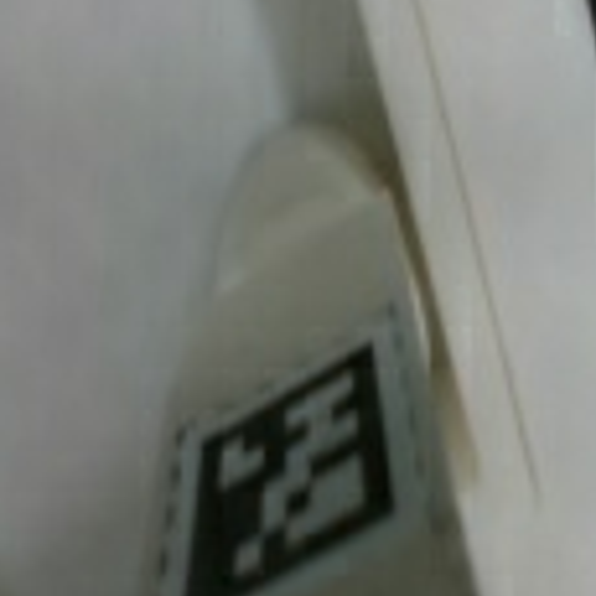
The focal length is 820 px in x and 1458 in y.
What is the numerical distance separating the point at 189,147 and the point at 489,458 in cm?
5.8

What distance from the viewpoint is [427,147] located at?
0.118 metres

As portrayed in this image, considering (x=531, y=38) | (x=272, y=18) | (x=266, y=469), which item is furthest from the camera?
(x=272, y=18)

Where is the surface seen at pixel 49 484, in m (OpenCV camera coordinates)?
(-0.047, 0.020, 0.153)

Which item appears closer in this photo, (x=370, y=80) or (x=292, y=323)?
(x=292, y=323)

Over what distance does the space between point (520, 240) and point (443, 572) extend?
0.061 meters

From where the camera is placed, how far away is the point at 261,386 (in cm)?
9.6

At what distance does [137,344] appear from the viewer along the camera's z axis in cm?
14.8

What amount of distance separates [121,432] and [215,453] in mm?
65

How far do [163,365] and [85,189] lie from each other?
0.023 m

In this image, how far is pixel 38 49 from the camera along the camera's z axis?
5.41 inches

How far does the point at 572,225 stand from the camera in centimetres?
12.1

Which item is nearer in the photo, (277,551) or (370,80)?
(277,551)

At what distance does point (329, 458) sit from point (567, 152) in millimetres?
55

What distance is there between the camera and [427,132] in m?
0.117

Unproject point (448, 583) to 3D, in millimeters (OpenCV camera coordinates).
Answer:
(12, 13, 65)

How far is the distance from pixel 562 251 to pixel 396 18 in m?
0.032

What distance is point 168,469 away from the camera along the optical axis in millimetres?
92

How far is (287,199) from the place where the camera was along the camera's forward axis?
12.4 centimetres

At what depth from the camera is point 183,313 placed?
0.483 ft

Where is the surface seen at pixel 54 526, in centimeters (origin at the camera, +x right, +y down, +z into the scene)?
(-4.6, 2.4, 15.4)

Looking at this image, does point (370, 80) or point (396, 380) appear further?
point (370, 80)

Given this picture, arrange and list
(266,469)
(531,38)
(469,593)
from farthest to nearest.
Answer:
(531,38), (266,469), (469,593)
